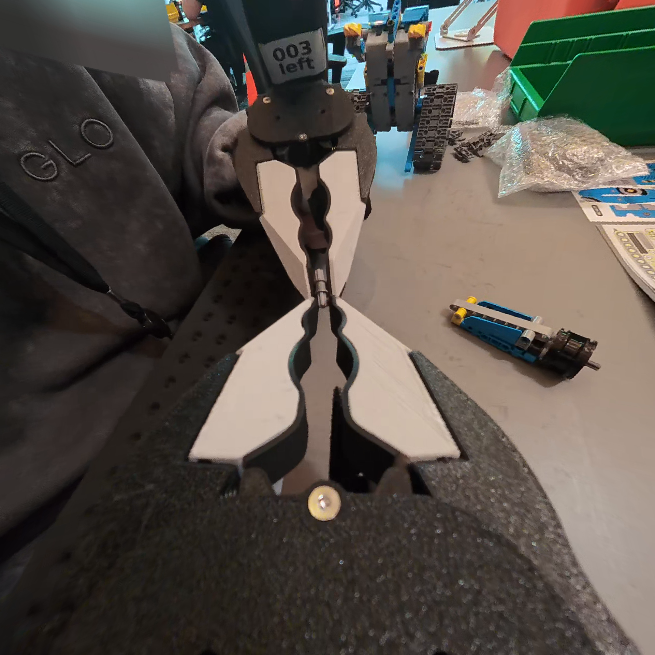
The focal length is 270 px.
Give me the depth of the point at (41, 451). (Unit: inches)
The point at (41, 451) sits about 7.8in away.
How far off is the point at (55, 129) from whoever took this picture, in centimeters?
19.8cm or so.
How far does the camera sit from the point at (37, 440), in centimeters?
It's about 19.9cm away.
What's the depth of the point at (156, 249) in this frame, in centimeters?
The depth is 28.0cm.
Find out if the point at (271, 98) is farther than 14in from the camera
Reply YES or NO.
NO
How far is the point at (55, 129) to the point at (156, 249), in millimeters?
Just about 105mm.
